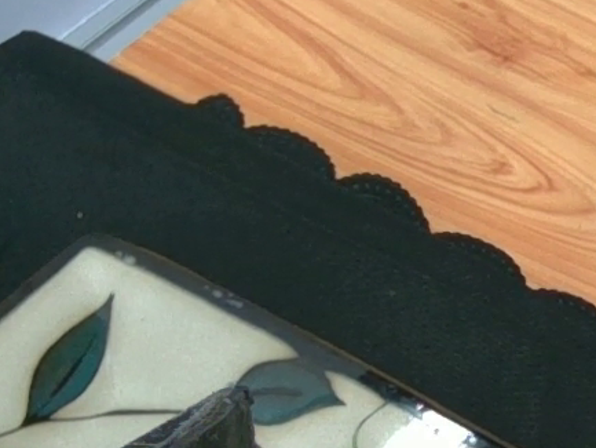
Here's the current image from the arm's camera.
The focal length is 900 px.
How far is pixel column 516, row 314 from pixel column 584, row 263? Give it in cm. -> 3.9cm
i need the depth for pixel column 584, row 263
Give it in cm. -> 29.6cm
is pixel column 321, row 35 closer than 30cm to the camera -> No
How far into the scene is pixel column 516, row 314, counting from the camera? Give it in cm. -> 27.4cm
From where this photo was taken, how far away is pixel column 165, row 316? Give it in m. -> 0.255m
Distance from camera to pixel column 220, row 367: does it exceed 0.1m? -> Yes
